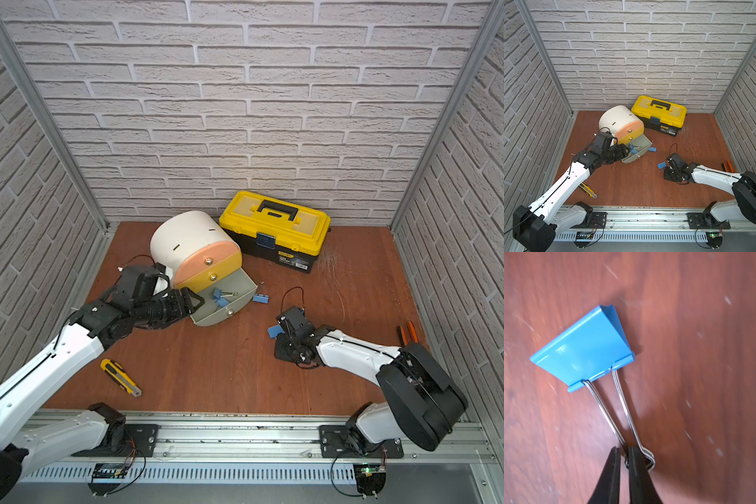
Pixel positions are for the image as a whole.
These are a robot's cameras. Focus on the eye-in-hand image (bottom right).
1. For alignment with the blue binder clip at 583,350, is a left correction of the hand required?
yep
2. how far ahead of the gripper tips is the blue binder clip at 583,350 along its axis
~1.3 centimetres
